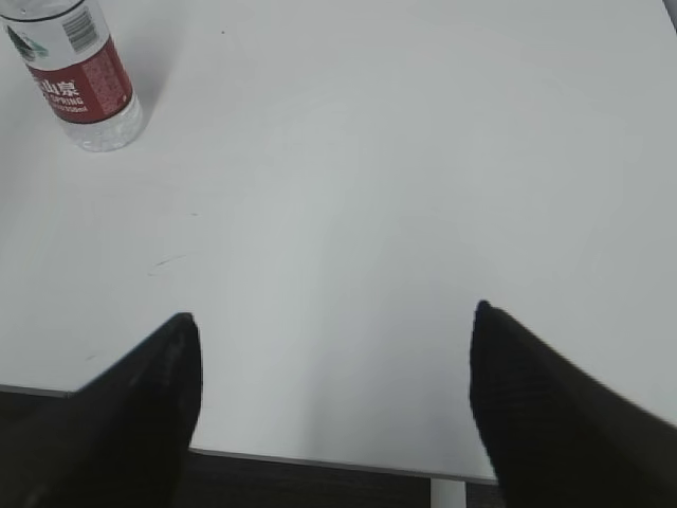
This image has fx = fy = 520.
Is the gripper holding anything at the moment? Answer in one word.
No
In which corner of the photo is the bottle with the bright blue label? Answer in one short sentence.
The bottle in the top left corner has a dark red and white label, not a bright blue one.
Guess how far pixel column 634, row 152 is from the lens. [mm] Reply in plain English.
The distance from the camera to pixel column 634, row 152 comes out to 436 mm.
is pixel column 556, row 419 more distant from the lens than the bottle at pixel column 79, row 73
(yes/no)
No
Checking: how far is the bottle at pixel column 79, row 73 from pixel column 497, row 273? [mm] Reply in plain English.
The real-world distance between the bottle at pixel column 79, row 73 and pixel column 497, row 273 is approximately 324 mm.
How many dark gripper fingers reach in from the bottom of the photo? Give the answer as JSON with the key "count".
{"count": 2}
